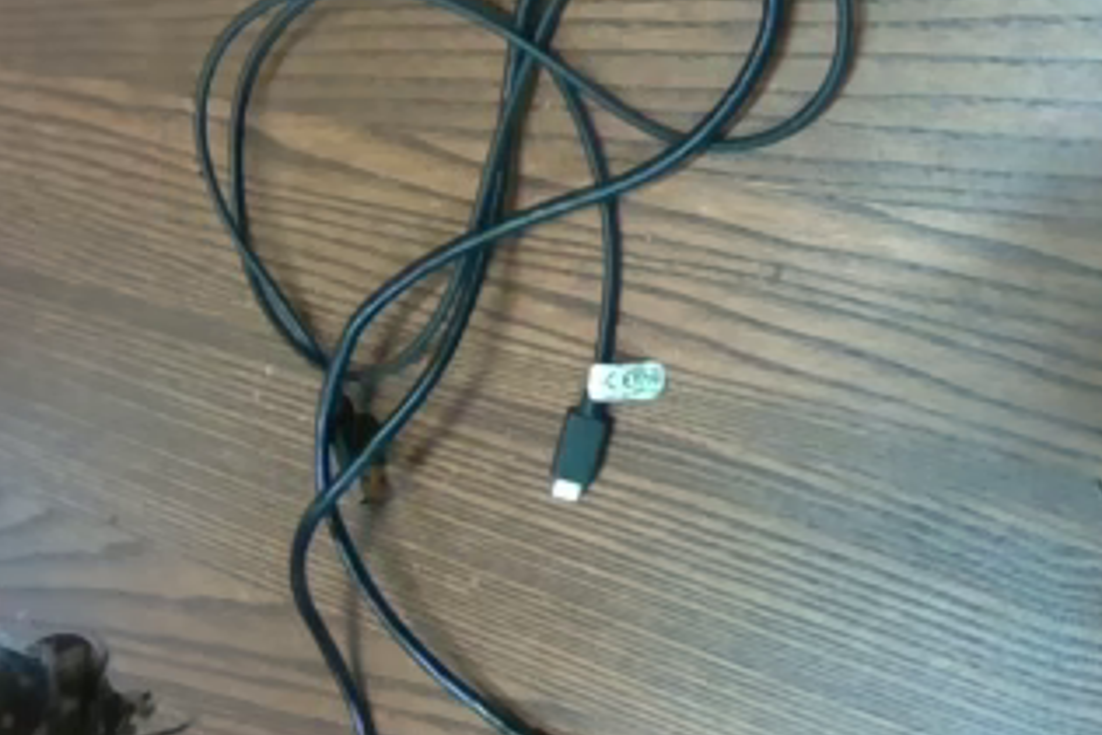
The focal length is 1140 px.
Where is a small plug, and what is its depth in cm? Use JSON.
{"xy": [585, 432], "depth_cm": 31.5}
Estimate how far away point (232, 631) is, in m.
0.397
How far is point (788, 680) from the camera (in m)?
0.305
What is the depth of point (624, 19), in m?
0.297
